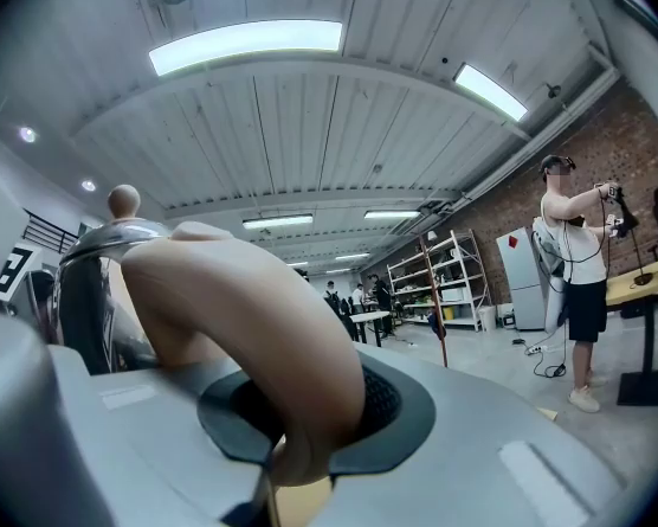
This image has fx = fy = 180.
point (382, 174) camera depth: 219.5 cm
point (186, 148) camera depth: 123.4 cm
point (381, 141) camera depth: 162.9 cm
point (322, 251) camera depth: 405.2 cm
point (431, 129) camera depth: 146.6 cm
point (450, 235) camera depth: 327.2 cm
